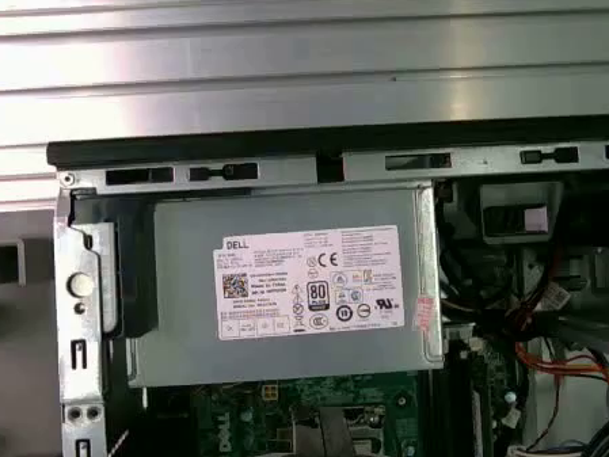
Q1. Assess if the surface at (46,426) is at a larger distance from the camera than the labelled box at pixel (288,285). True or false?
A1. true

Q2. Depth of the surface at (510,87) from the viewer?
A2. The surface at (510,87) sits about 392 millimetres away.

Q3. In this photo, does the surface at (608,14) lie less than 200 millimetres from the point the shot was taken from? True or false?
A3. false

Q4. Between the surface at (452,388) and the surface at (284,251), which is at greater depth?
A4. The surface at (452,388) is farther.

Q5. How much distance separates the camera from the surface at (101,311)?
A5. Around 205 millimetres.

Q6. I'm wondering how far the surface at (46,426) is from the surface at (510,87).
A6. Looks like 407 millimetres.

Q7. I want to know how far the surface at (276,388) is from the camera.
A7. About 352 millimetres from the camera.

